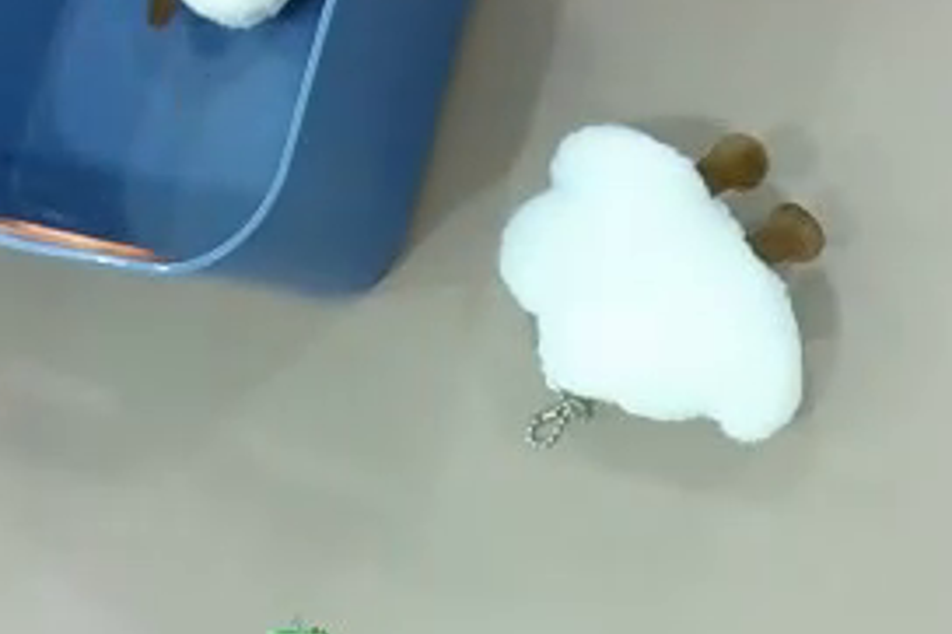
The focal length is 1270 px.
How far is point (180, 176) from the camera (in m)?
0.45
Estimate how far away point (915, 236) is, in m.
0.39
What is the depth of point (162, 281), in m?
0.46
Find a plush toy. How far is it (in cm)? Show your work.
Location: (652, 278)
Edge pixels: (506, 286), (782, 282)
Size in the image = sqrt((782 - 506)^2 + (286 - 282)^2) = 276 px
Physical size: about 8.5 cm
Depth = focal length * physical size / size in the image = 1270 * 8.5 / 276 = 39.1 cm
